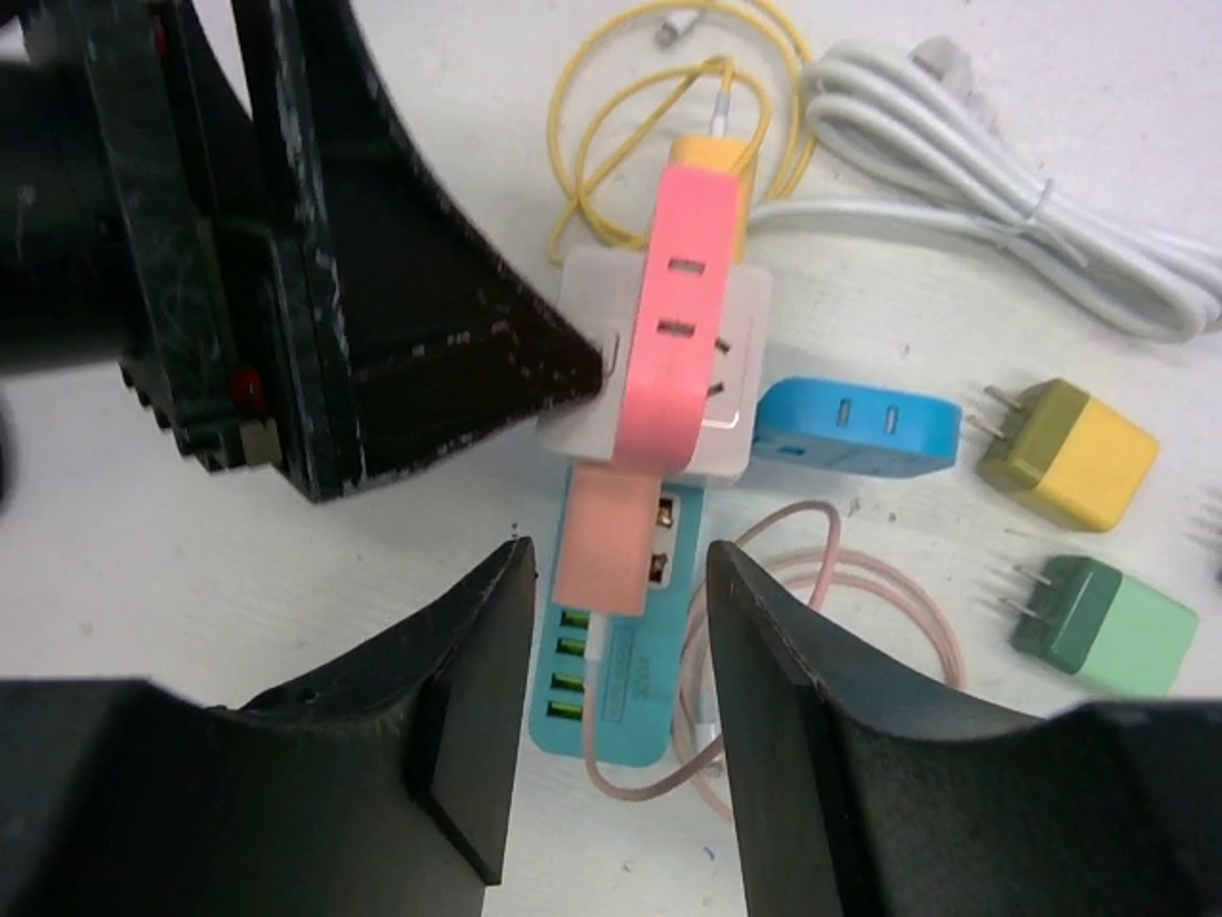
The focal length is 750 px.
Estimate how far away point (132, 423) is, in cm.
30.0
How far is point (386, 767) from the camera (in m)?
0.06
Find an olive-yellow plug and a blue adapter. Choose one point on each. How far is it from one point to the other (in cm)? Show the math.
Olive-yellow plug: at (1068, 453), depth ≈ 26.4 cm
Blue adapter: at (850, 430), depth ≈ 20.1 cm
Difference across the image ≈ 9.7 cm
Depth difference = 26.4 − 20.1 = 6.3 cm
Straight-line distance = √(difference across the image² + depth difference²) = √(9.7² + 6.3²) = 11.6 cm
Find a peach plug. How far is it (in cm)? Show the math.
Pixel: (615, 537)
Opposite edges: (562, 533), (652, 546)
Span in pixels = √((652 − 562)² + (546 − 533)²) = 91 px
Real span ≈ 2.7 cm
Distance = focal length × real span ÷ span in pixels = 750 × 2.7 ÷ 91 = 22.3 cm
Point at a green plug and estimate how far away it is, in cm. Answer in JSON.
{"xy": [1098, 619], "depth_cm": 25.9}
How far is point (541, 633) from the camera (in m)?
0.29
